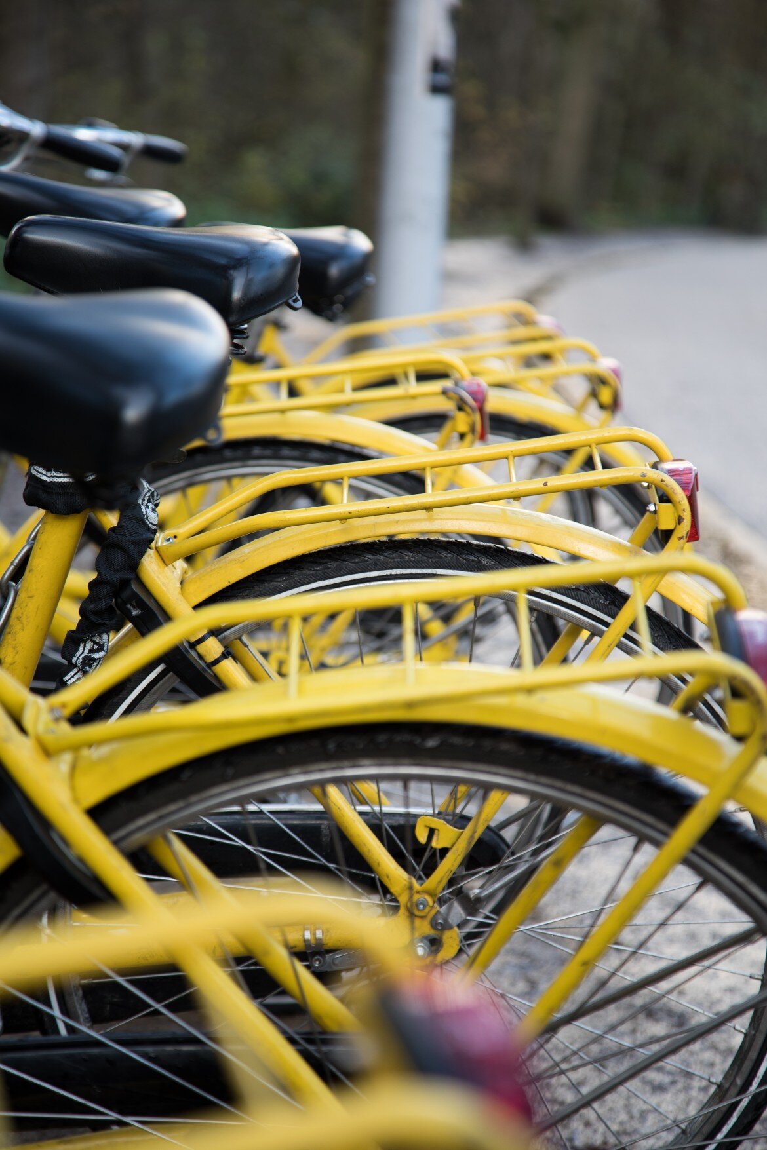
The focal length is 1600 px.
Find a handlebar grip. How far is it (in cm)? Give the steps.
Position in the image: (82, 150)
Edges: (45, 137), (121, 164)
Span in pixels = sqrt((121 - 45)**2 + (164 - 137)**2) = 81 px
Real span ~ 9.2 cm
Distance = focal length * real span / span in pixels = 1600 * 9.2 / 81 = 181.7 cm
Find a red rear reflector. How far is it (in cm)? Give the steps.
Position in the image: (460, 1036)
Edges: (396, 983), (530, 1112)
Span in pixels = sqrt((530 - 396)**2 + (1112 - 983)**2) = 186 px
Real span ~ 10.4 cm
Distance = focal length * real span / span in pixels = 1600 * 10.4 / 186 = 89.5 cm
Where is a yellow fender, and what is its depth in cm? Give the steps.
Position in the image: (434, 527)
Edges: (187, 577), (710, 595)
Span in pixels = sqrt((710 - 187)**2 + (595 - 577)**2) = 523 px
Real span ~ 43.3 cm
Distance = focal length * real span / span in pixels = 1600 * 43.3 / 523 = 132.5 cm
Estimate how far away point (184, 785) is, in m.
1.08
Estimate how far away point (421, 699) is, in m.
1.04
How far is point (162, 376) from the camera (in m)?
1.01
